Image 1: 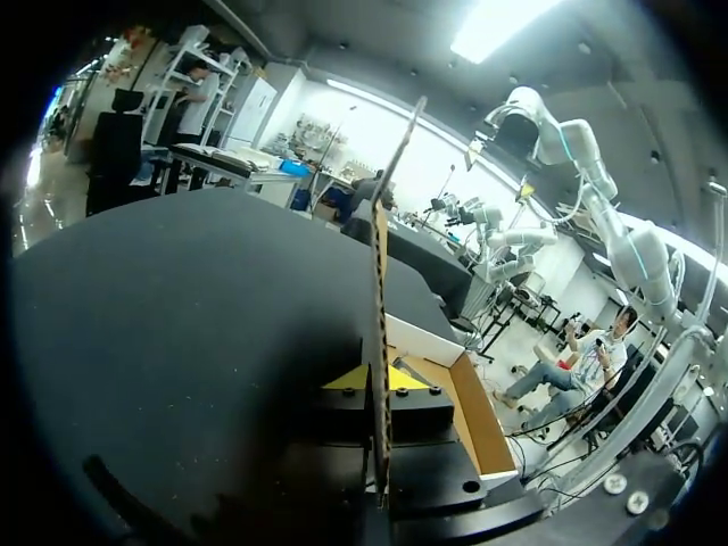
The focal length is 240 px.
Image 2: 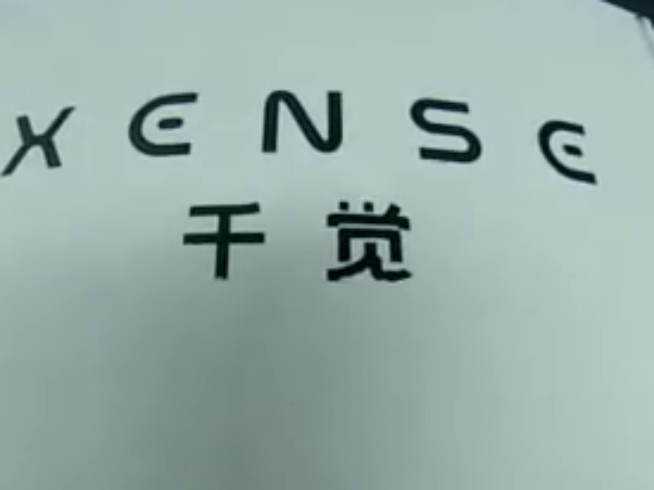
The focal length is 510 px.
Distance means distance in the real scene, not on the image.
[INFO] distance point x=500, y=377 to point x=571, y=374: 0.02 m
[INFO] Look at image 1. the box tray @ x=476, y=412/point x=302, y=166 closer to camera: the box tray @ x=476, y=412
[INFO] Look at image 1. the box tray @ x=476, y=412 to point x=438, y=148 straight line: 4.74 m
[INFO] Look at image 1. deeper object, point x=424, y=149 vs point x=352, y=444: point x=424, y=149
